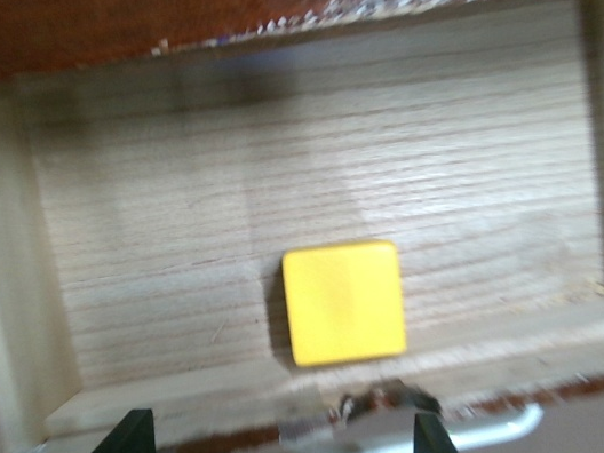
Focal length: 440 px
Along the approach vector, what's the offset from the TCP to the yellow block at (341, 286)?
1.6 inches
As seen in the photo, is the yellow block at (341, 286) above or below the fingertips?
above
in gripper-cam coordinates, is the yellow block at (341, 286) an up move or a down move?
up
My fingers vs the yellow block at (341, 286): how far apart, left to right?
0.9 inches to the right
